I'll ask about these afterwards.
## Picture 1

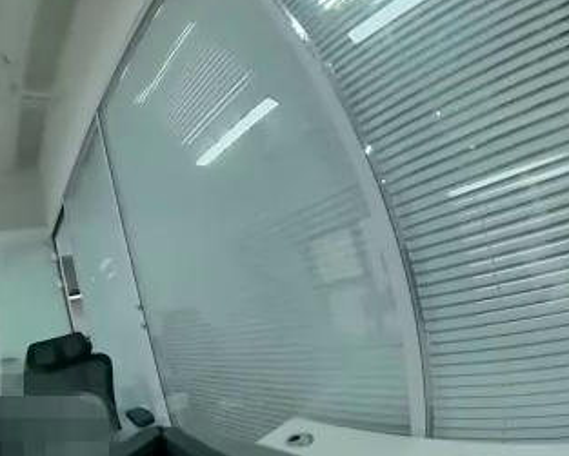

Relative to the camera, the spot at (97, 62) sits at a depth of 4 feet.
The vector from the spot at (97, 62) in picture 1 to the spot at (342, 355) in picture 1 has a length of 6 feet.
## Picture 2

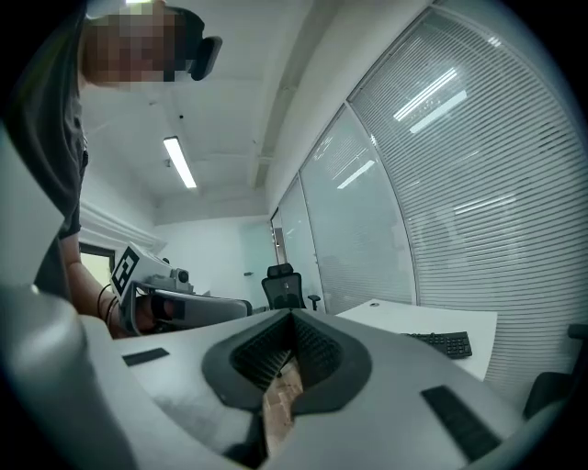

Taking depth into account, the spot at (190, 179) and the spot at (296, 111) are 7 feet apart.
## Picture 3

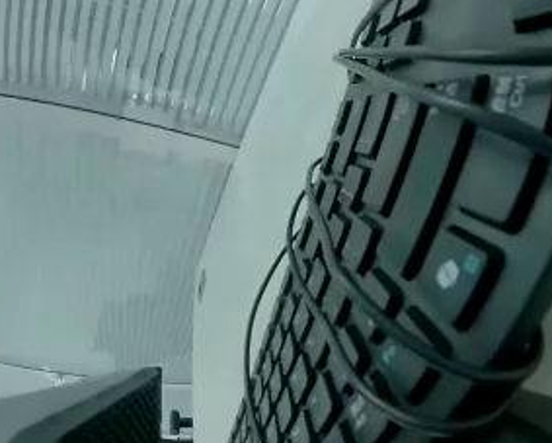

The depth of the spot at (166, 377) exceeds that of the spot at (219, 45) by 2 feet.
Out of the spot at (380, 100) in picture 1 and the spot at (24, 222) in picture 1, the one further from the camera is the spot at (24, 222) in picture 1.
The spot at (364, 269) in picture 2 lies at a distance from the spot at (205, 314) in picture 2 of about 4 feet.
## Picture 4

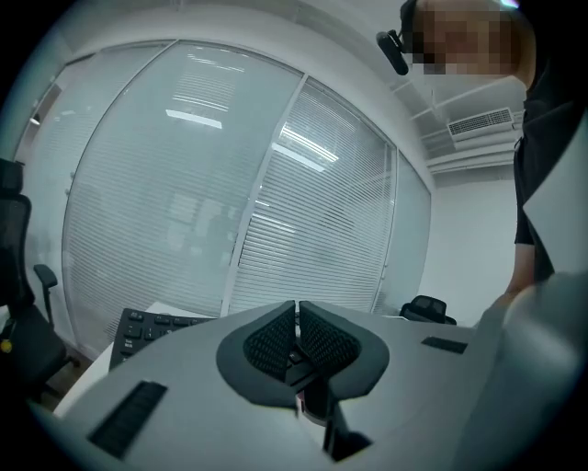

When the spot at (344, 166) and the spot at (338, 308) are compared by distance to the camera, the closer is the spot at (338, 308).
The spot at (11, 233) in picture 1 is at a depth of 6 feet.
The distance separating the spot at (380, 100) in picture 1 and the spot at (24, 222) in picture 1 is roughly 11 feet.
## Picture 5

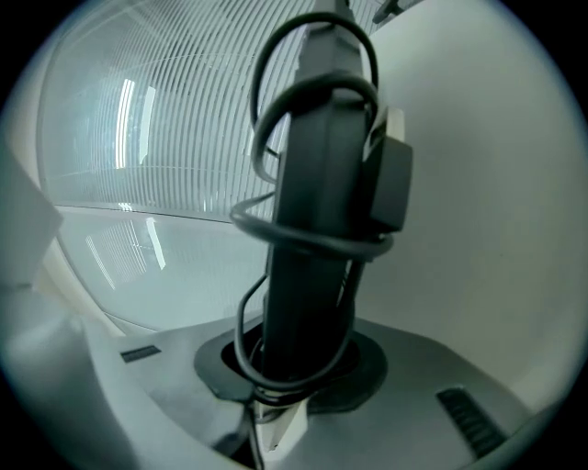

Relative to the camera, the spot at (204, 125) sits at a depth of 1 foot.
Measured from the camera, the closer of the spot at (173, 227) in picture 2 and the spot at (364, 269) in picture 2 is the spot at (364, 269) in picture 2.
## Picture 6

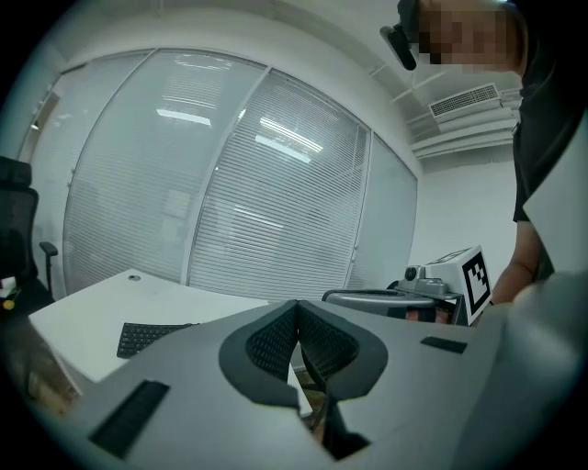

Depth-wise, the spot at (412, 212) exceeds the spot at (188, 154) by 3 feet.
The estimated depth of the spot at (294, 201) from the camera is 3 feet.
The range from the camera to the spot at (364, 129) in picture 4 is 3 feet.
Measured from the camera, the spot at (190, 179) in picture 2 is 6 feet away.
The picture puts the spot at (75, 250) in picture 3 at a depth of 2 feet.
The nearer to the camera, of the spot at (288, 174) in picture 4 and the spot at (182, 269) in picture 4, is the spot at (182, 269) in picture 4.
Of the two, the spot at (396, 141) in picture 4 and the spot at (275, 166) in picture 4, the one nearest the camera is the spot at (275, 166) in picture 4.
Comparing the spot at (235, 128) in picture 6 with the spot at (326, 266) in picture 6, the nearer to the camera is the spot at (235, 128) in picture 6.
